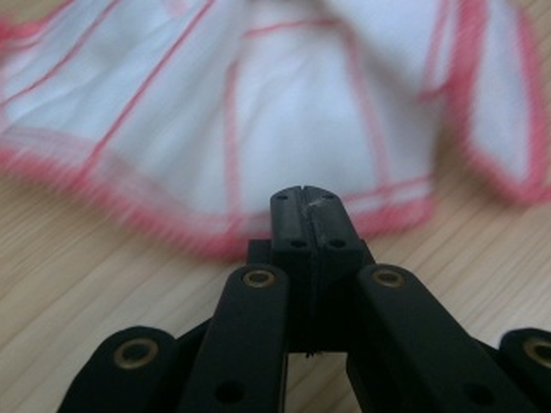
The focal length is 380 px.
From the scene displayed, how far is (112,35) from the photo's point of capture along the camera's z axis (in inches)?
6.09

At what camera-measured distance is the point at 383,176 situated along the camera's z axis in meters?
0.116

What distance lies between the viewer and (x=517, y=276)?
103 millimetres

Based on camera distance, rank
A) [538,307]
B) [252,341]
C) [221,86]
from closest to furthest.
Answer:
[252,341]
[538,307]
[221,86]

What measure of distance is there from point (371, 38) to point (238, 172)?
0.070 metres

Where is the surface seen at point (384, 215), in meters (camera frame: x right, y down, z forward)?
(0.033, 0.003, 0.114)

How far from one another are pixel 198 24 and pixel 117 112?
0.167 ft

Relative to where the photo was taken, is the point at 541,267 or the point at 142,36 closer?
the point at 541,267

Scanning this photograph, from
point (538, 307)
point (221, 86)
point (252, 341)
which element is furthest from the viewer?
point (221, 86)

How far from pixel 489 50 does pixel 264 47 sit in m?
0.077

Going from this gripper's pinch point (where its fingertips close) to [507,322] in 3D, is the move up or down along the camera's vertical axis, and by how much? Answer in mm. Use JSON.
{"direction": "down", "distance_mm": 23}

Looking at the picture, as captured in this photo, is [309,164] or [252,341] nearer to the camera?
[252,341]

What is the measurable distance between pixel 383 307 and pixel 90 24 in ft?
0.547

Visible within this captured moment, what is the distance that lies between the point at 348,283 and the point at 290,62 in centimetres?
9.0

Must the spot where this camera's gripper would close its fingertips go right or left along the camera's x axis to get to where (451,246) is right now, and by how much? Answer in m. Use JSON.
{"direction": "right", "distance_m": 0.044}

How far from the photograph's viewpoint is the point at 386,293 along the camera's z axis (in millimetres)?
69

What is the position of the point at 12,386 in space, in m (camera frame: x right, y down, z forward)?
(-0.073, 0.050, 0.101)

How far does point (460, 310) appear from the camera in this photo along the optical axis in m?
0.101

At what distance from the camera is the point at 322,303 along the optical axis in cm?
7.9

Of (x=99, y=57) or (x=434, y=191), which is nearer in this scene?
(x=434, y=191)

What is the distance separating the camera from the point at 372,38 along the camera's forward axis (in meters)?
0.132

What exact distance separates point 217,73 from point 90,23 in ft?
0.234

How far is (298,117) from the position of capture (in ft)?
0.392

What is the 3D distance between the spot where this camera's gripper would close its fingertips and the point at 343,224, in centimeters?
3.0

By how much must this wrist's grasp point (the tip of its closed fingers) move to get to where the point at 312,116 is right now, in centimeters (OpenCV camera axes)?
(0.5, -3.6, 0.5)

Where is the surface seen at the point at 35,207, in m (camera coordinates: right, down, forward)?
(-0.083, 0.000, 0.126)

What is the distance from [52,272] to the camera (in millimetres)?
115
